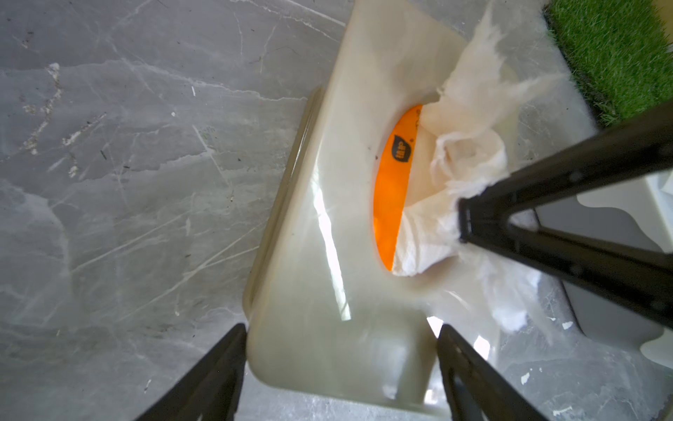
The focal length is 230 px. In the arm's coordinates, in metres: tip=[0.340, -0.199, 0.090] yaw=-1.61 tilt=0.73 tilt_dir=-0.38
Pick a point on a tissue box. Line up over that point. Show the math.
Tissue box: at (328, 182)
Spot straight below the gripper: (305, 300)
Error right in the picture ≈ -0.008 m (measured in the arm's xy plane; from this camera angle, the point appears right of the landing spot)
Error up in the picture ≈ 0.056 m
Picture right, in the arm's axes = (cos(yaw), sin(yaw)) = (cos(-1.61), sin(-1.61)) = (-0.039, -0.999)
Picture up, in the arm's axes = (-sin(yaw), cos(yaw)) = (0.999, -0.039)
Move = error right * picture right + error up * picture up = -0.008 * (-0.039, -0.999) + 0.056 * (0.999, -0.039) = (0.056, 0.006) m
Target = tip + move = (0.340, -0.199) + (0.056, 0.006) = (0.396, -0.193) m
Length of the move = sqrt(0.056^2 + 0.006^2) = 0.056 m
Already lined up (within 0.02 m)? 0.056 >= 0.02, so no
